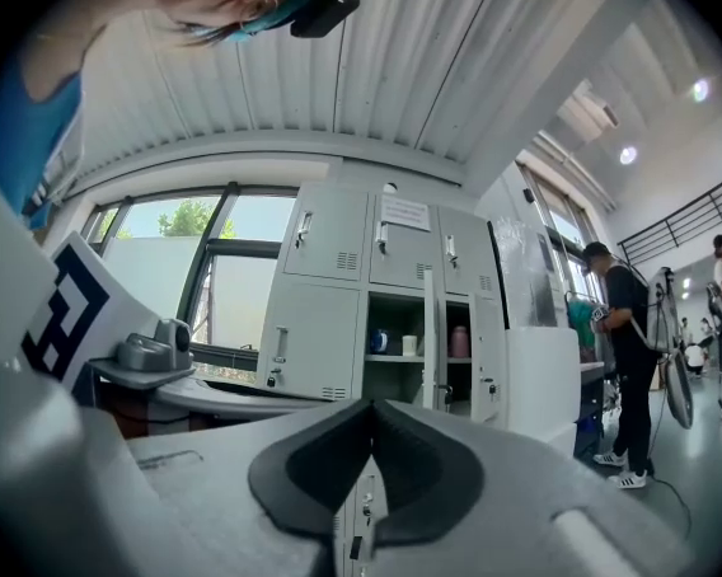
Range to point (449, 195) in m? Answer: 1.56 metres
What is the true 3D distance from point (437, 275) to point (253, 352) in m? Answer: 1.20 metres
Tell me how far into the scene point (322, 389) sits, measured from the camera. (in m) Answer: 0.52 metres
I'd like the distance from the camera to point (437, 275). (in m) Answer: 0.71 metres
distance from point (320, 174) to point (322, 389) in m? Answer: 1.70 metres
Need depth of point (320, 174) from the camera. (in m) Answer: 1.58 metres
